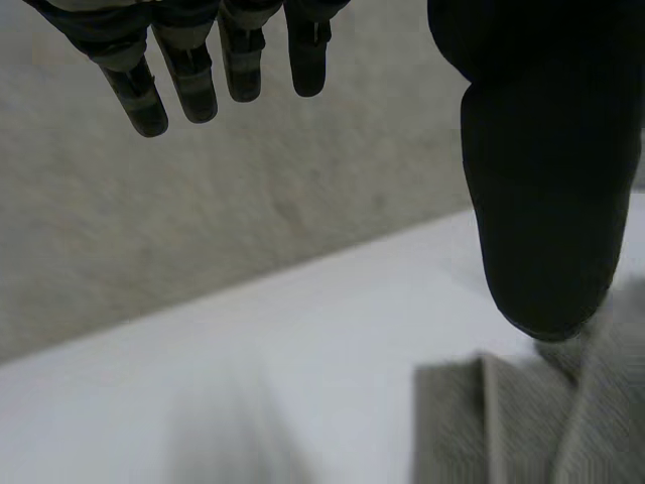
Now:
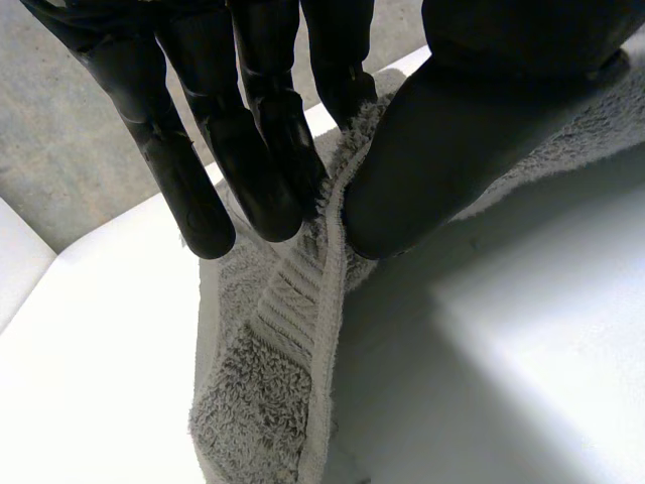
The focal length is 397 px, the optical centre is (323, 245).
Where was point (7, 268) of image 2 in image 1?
out of view
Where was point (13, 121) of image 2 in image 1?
out of view
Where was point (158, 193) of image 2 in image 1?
[53, 347]
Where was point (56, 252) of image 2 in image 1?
out of view
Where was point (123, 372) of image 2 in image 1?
out of view
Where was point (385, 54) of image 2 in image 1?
[314, 250]
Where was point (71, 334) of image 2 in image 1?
out of view
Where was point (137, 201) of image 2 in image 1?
[25, 353]
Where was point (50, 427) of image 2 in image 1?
out of view
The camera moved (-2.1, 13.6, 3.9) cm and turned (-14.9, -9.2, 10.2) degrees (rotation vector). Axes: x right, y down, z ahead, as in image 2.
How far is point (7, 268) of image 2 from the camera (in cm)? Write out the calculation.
Match in image 1: out of view, so can't triangulate
Depth by eye ≈ 50.3 cm
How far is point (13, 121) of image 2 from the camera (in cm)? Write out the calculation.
Match in image 1: out of view, so can't triangulate
Depth by eye ≈ 55.0 cm
